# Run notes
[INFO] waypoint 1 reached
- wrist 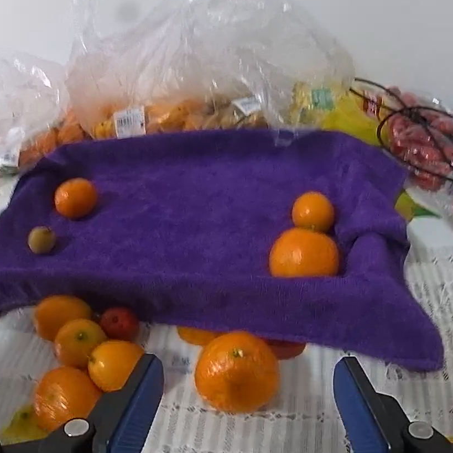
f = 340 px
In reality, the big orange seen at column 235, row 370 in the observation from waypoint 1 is four centimetres wide.
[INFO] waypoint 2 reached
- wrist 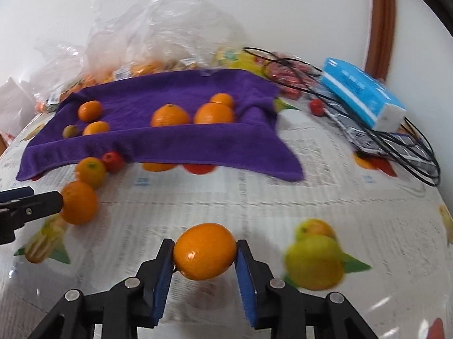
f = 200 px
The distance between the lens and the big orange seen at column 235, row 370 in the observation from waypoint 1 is fifteen centimetres.
